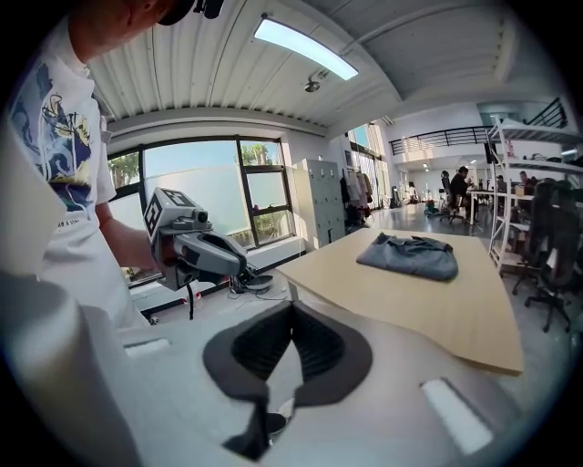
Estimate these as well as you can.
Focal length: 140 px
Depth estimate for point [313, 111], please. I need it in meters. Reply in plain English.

Looks like 2.22 meters.

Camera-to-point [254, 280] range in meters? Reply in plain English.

It's 2.01 meters away.

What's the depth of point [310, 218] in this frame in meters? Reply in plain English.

The depth is 2.56 meters.

